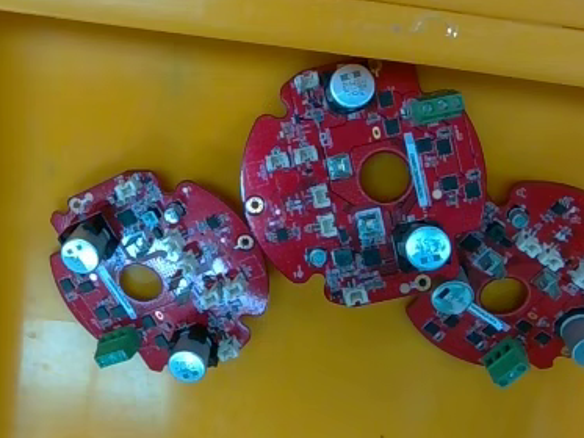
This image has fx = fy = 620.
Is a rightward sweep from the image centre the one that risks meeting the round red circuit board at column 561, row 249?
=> yes
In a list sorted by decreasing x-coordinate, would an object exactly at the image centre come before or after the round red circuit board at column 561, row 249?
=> after
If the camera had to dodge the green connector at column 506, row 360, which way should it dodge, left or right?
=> left
